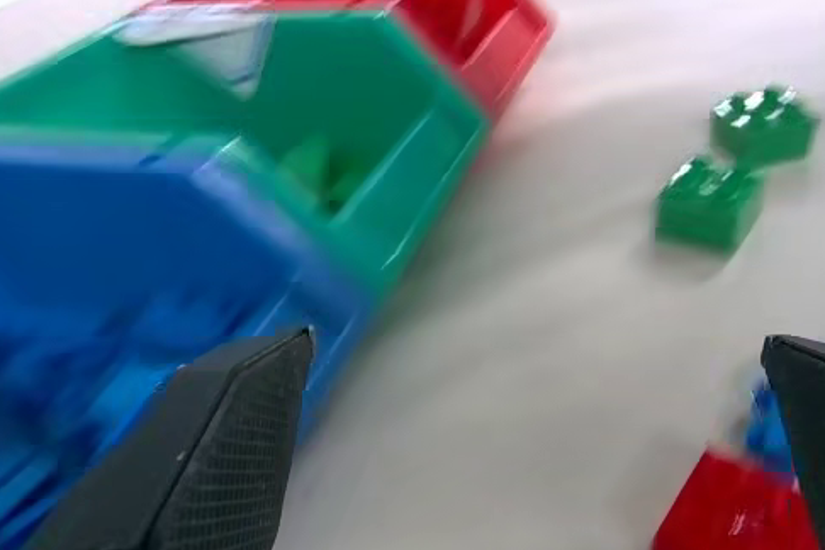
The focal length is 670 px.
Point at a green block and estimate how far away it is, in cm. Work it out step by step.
Position in the image: (761, 129)
Opposite edges: (712, 136), (817, 117)
Apparent span = √((817 - 712)² + (136 - 117)²) = 107 px
Physical span ≈ 4.5 cm
Distance = focal length · physical span / apparent span = 670 · 4.5 / 107 = 28.2 cm
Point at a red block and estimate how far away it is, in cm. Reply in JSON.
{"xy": [735, 542], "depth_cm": 15.2}
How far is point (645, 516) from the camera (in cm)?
17.6
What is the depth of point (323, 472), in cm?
20.2
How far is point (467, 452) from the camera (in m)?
0.201
